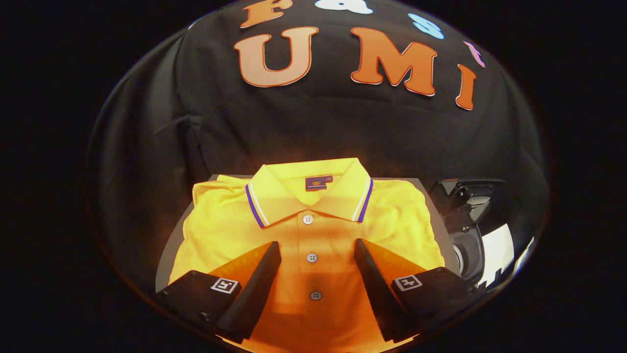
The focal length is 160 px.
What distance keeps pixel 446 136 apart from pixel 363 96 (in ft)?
1.625

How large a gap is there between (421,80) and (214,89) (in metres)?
0.849

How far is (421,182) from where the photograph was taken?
2.542 ft

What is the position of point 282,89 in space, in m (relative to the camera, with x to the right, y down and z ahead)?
(-0.130, -0.375, 0.474)

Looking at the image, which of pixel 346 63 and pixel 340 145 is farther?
pixel 340 145

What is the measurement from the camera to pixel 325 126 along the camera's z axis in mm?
580

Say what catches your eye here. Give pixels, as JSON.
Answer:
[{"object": "washing machine", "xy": [467, 220]}, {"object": "folded yellow polo shirt", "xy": [304, 230]}, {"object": "grey table", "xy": [169, 255]}]

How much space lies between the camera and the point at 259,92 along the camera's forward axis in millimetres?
481

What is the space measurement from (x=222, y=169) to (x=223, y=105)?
0.353 metres

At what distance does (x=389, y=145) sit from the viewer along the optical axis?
628 millimetres

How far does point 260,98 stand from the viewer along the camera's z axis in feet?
1.637

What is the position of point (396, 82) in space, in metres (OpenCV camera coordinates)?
(0.292, -0.415, 0.423)

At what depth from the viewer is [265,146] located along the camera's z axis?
25.82 inches

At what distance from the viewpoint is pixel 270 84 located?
17.91 inches

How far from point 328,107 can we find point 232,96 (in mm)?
400

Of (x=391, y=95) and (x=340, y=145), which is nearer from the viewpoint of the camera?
(x=391, y=95)

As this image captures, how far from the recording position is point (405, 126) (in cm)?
55.5
